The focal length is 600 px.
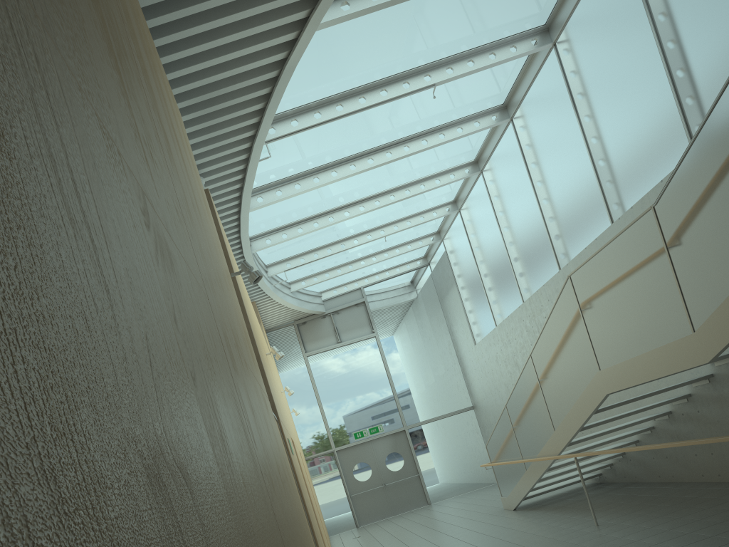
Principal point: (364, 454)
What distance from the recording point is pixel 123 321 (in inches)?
26.8

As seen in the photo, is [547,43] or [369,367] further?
[369,367]

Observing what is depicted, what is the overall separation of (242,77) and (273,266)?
6818 millimetres

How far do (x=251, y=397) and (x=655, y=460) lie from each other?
7486mm

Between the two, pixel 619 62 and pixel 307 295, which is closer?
pixel 619 62

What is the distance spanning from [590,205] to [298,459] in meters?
5.19

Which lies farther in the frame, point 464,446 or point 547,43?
point 464,446

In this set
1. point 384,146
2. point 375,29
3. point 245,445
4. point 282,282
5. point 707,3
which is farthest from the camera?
point 282,282

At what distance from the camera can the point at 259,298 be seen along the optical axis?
12.9m

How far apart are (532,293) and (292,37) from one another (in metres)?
6.40

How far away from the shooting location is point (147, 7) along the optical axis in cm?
464

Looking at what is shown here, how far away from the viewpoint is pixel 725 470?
7037mm

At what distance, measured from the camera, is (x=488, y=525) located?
30.7 ft

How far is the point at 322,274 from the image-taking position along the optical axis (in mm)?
14352

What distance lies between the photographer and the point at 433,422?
16.1 meters

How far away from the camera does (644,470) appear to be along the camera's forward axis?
8752 mm

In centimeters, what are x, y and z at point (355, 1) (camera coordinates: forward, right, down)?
(588, -9, -440)

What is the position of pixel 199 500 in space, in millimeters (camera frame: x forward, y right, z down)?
(796, -217, 60)

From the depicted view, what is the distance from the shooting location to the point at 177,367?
94 cm

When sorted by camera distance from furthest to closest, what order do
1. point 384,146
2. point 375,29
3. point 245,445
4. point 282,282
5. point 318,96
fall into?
point 282,282
point 384,146
point 318,96
point 375,29
point 245,445

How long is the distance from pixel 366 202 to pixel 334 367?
5532 mm

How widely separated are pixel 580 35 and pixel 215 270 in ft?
23.2

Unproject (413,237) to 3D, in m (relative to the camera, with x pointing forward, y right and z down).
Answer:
(14.32, 1.15, -5.14)
